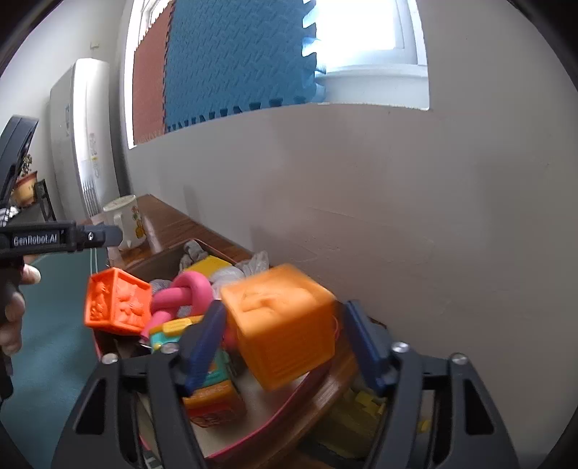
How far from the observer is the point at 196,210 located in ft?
1.584

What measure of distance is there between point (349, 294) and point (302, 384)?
151 mm

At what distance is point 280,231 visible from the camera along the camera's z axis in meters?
0.298

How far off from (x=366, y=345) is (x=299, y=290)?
0.176 ft

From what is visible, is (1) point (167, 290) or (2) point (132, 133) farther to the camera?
(2) point (132, 133)

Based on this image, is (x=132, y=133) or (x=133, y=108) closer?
(x=133, y=108)

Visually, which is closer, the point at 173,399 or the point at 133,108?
the point at 173,399

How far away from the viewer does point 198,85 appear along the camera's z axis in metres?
0.359

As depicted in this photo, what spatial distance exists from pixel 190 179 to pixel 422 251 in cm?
46.4

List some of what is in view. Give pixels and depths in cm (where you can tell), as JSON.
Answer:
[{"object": "blurred orange duck cube", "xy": [284, 325], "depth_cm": 10.6}, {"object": "container", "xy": [253, 437]}, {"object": "pink ring toy", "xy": [184, 292]}]

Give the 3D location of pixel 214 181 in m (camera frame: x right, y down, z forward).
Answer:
(-0.125, -0.118, 0.376)

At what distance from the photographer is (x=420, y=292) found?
7.08 inches

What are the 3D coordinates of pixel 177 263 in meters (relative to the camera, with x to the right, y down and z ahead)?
(-0.154, 0.025, 0.295)

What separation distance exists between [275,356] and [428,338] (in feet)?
0.591

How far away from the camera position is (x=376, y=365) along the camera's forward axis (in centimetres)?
6.8

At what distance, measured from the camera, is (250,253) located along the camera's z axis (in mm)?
377

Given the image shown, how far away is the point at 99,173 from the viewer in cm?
101.3

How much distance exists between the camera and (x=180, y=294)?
15.7cm
